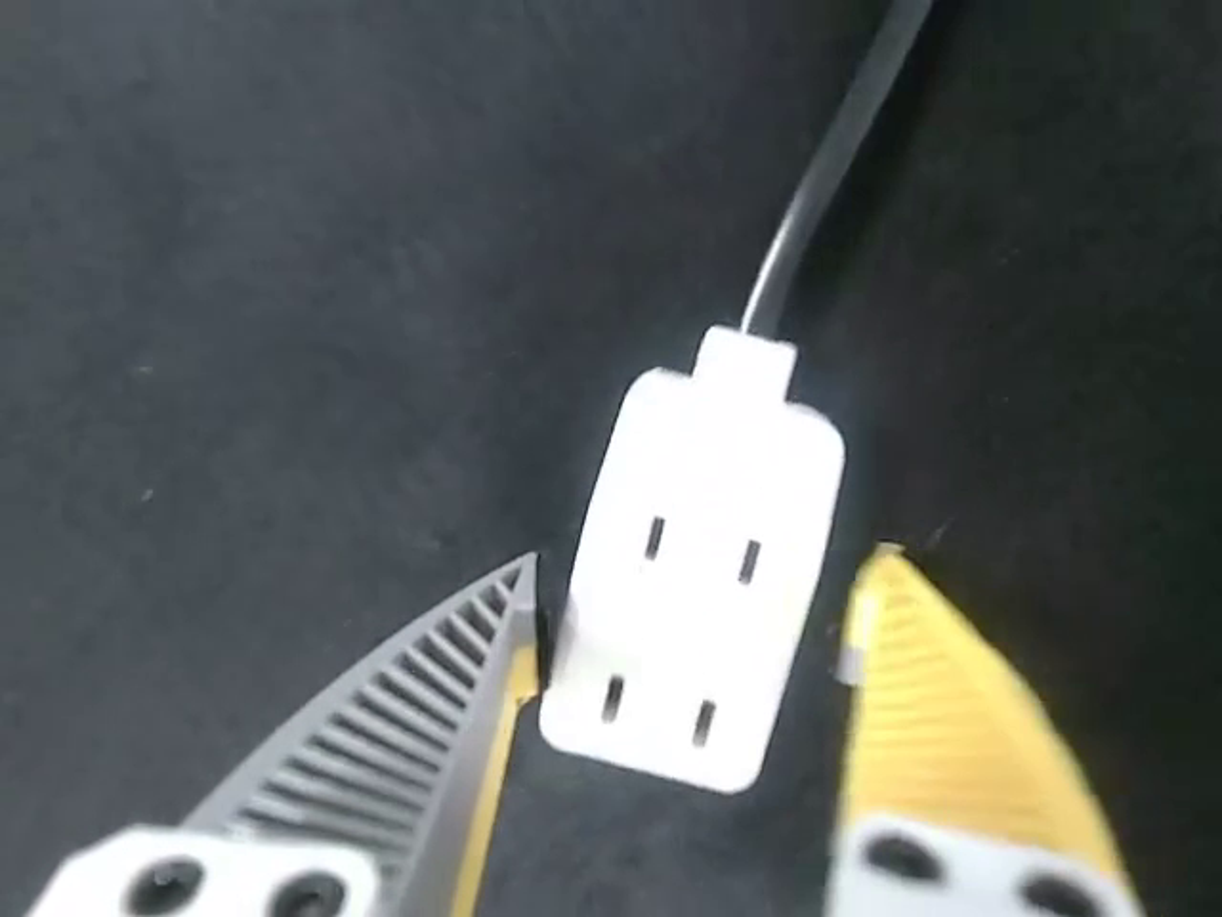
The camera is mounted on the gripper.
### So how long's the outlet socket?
Roughly 5.6 cm.

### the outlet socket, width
Roughly 2.9 cm.

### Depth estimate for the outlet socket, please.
Roughly 10.6 cm.

